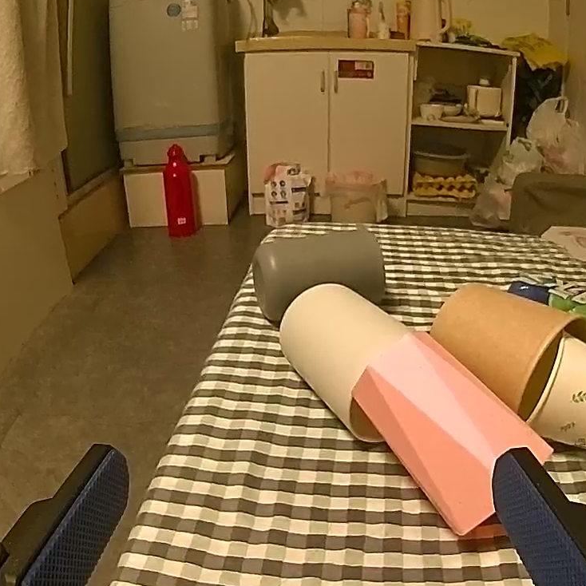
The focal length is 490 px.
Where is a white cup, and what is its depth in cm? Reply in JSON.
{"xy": [328, 342], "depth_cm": 29.7}
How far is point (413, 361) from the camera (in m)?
0.243
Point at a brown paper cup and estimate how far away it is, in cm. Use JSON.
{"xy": [496, 338], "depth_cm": 28.9}
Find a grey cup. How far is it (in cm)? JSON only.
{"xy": [320, 266], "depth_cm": 40.5}
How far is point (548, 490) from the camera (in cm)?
8.7
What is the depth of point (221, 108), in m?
1.931
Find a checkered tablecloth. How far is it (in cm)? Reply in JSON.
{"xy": [328, 569], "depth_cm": 22.3}
